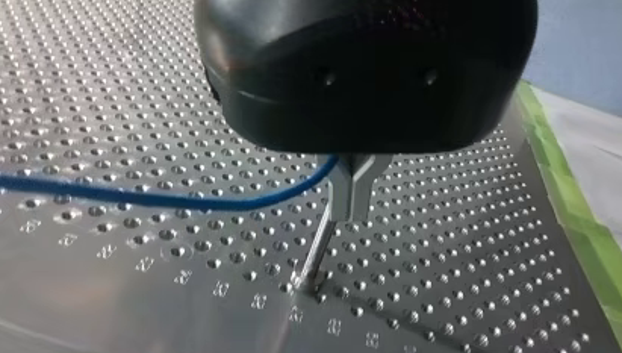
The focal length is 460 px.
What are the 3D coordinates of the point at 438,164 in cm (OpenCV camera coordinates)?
(11.5, -1.1, 41.5)

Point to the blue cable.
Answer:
(162, 197)

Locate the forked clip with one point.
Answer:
(353,188)

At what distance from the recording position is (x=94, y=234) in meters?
0.24

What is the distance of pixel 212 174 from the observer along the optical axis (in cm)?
30.9

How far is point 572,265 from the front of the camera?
0.34 metres

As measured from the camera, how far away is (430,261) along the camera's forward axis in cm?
29.4

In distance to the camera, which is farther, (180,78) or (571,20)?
(571,20)

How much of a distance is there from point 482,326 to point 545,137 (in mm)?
379

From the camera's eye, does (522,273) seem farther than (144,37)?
No

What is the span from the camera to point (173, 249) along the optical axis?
0.800ft

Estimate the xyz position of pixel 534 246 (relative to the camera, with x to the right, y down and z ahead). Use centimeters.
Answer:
(16.8, 5.2, 34.4)

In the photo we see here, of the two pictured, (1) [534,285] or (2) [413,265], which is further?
(1) [534,285]

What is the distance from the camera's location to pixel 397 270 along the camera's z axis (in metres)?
0.28

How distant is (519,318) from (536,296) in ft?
0.10

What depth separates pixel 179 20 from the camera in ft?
1.78

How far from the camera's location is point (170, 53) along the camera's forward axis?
1.491 ft

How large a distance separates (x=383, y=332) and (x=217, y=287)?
88 millimetres

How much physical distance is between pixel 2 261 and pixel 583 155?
22.86 inches
